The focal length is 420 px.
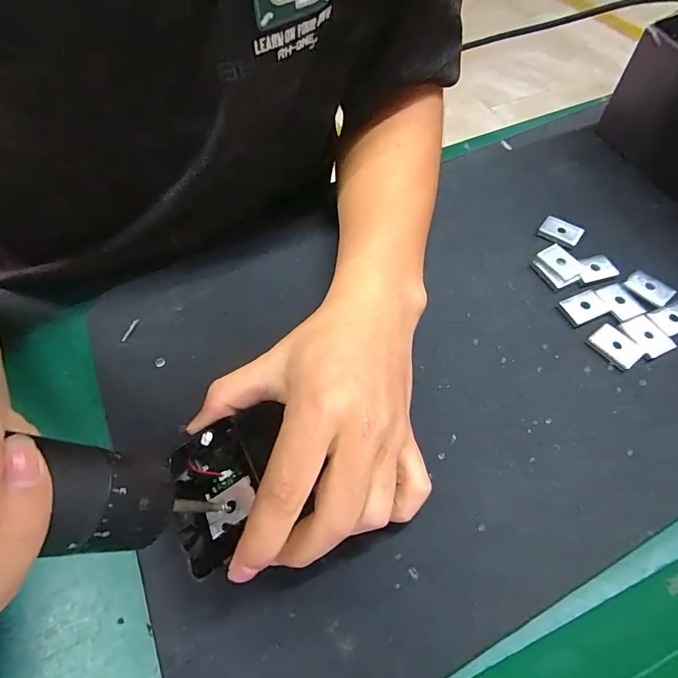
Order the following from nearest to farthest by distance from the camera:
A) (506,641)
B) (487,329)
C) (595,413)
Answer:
(506,641) < (595,413) < (487,329)

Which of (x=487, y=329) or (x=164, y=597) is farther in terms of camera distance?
(x=487, y=329)

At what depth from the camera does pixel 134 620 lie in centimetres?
20.9

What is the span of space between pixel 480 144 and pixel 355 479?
346 millimetres

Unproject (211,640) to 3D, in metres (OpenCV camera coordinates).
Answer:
(-0.061, 0.143, 0.201)

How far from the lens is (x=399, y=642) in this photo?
7.77 inches

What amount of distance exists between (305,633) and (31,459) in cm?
15.3

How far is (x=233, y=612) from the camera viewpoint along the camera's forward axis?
0.679ft

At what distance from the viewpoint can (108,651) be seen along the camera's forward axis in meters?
0.204

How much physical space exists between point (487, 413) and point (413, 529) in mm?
82

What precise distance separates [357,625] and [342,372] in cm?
12.0

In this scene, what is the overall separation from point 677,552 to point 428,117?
0.303 metres

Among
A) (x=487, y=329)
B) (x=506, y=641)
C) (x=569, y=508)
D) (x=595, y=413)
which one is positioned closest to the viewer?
(x=506, y=641)

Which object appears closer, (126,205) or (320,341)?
(320,341)

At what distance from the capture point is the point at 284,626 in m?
0.203

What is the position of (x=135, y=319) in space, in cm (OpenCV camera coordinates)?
(-14.5, -1.4, 30.0)

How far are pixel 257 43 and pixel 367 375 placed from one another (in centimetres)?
16.8

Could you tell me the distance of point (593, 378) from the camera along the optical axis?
0.863 ft

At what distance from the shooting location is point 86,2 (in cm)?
16.7

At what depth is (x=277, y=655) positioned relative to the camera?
197 millimetres

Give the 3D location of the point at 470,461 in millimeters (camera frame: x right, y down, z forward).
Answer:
(75, 70, 241)

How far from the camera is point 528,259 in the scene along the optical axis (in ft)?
1.034

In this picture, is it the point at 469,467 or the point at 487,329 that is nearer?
the point at 469,467
